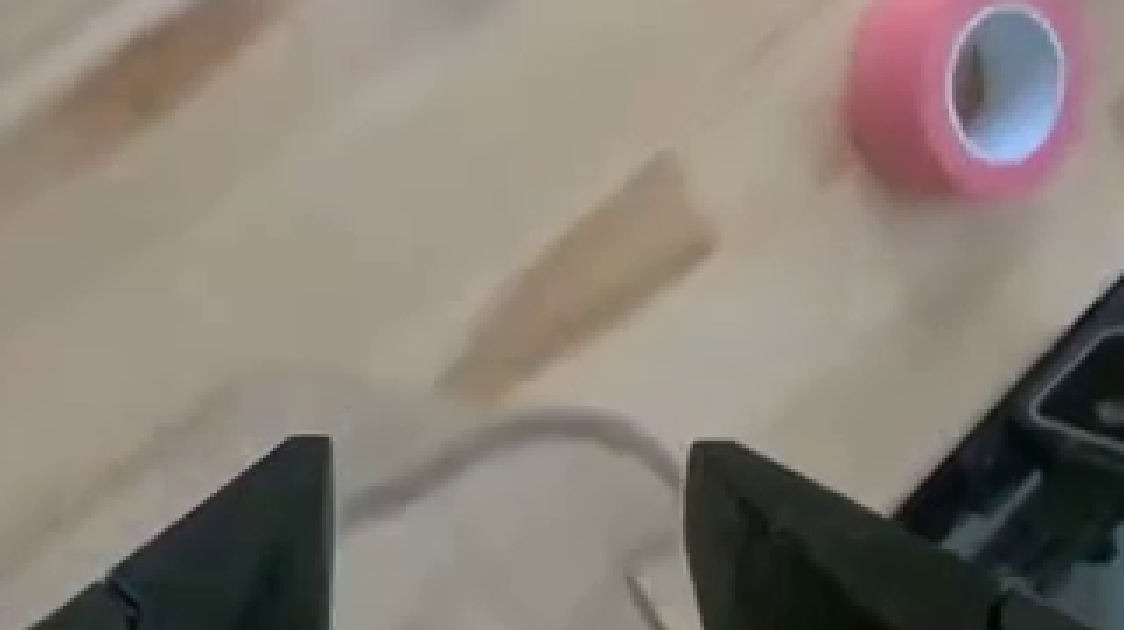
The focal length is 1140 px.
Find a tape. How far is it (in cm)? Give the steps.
Position in the image: (971, 57)
Opposite edges: (852, 84), (1087, 84)
Size in pixels = 1087 - 852 = 235 px
Real size ≈ 6.6 cm
Depth = focal length × real size / size in pixels = 1140 × 6.6 / 235 = 32.0 cm
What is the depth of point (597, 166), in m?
0.279
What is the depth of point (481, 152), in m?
0.267
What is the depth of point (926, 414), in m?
0.332
